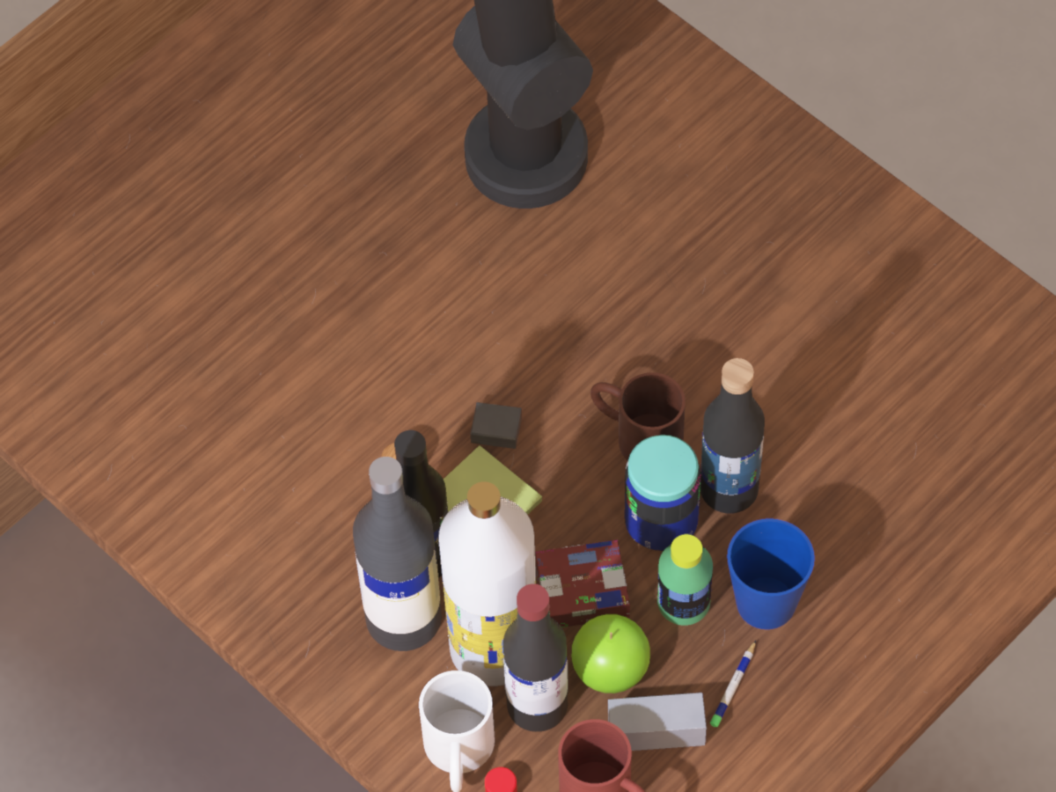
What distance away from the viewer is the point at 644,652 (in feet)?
9.892

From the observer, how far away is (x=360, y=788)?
3.716 m

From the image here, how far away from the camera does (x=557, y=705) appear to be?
299.8 cm

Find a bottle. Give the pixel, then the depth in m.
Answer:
[535,663], 2.908 m

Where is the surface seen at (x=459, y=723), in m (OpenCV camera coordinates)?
(-0.067, 0.320, 3.035)

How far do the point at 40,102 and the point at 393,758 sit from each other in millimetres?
848

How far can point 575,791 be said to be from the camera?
9.583 ft

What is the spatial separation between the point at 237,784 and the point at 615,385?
2.839 ft

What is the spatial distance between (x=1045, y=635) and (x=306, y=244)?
1090 mm

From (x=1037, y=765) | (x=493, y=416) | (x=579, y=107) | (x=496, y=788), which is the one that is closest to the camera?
(x=496, y=788)

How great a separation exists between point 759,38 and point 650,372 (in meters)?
1.232

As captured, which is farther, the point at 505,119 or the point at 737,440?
the point at 505,119

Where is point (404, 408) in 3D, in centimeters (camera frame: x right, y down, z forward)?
(-12.8, 1.3, 322.0)

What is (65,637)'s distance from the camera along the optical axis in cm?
382.5

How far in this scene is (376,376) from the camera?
3241 mm

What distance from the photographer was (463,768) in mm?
3004

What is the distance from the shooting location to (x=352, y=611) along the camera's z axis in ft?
10.183

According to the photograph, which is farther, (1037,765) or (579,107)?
(1037,765)
